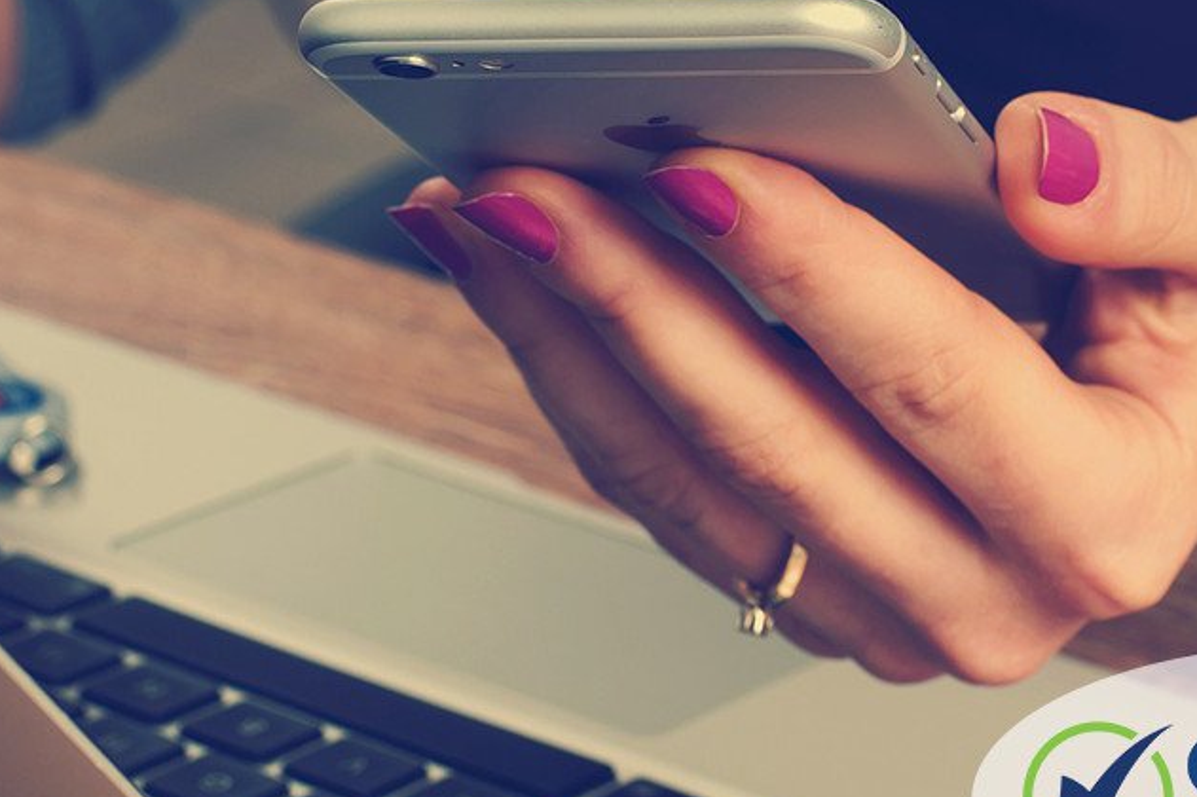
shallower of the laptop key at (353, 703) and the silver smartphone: the silver smartphone
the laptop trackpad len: 0.107 m
